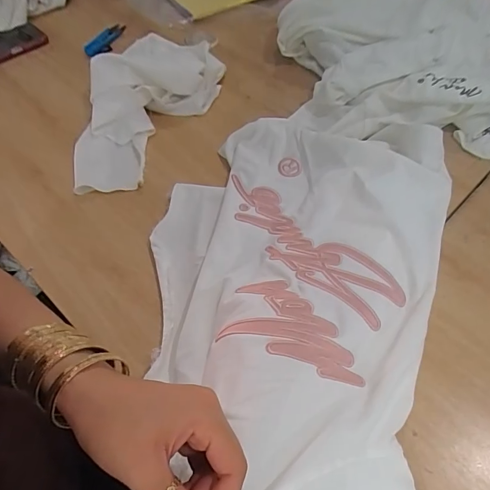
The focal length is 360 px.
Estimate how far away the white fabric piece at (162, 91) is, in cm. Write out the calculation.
Opposite edges: (136, 40), (136, 189)
Real size: about 23.9 cm
Apparent size = 189 - 40 = 149 px
Depth = focal length * real size / apparent size = 360 * 23.9 / 149 = 57.7 cm
